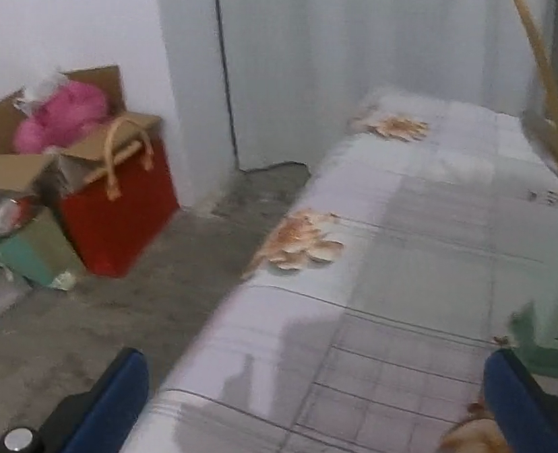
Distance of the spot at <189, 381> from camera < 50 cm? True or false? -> True.
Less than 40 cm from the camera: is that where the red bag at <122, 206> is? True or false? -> False.
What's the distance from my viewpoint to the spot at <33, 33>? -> 108.9 cm.
